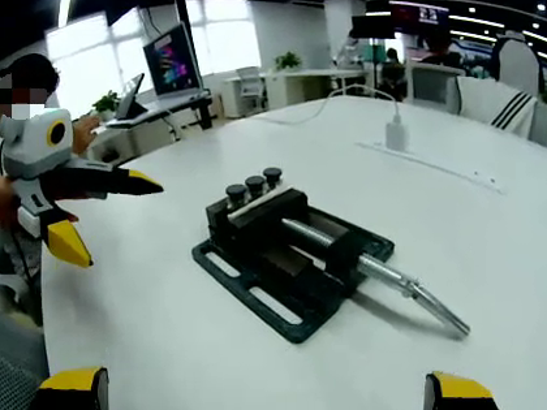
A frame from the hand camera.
checking depth order, the surface at (112, 346) or the surface at (248, 68) nearer the camera?

The surface at (112, 346).

what's the gap in depth from the surface at (285, 152) to the surface at (229, 99)
(in cm)

387.9 centimeters.

Measure the surface at (285, 152) to the surface at (248, 68), straight line. (in cm)

419.9 centimeters.

What's nearer the camera in this picture, the surface at (456, 108) or the surface at (417, 147)?

The surface at (417, 147).

I want to know how far the surface at (337, 276) is from the camera. (in cm)

18.9 centimeters.

